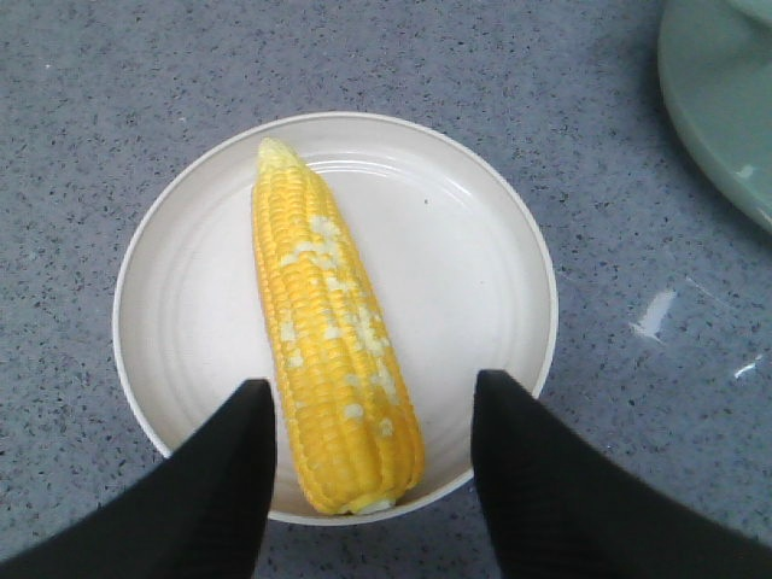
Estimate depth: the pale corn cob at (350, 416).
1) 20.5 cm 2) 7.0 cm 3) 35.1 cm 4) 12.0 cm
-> 1
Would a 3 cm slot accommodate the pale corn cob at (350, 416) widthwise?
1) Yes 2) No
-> 2
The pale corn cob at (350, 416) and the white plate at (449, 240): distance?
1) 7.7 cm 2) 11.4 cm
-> 2
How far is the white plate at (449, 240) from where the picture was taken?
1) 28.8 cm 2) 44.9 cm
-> 1
